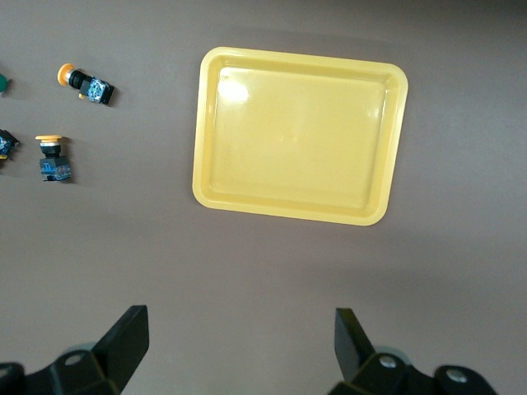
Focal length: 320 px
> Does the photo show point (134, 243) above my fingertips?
Yes.
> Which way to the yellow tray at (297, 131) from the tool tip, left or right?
Right.
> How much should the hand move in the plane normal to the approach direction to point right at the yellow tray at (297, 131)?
70 millimetres to the right, 130 millimetres up.
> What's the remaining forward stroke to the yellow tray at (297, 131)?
403 millimetres.
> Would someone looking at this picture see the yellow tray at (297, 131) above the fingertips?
Yes.
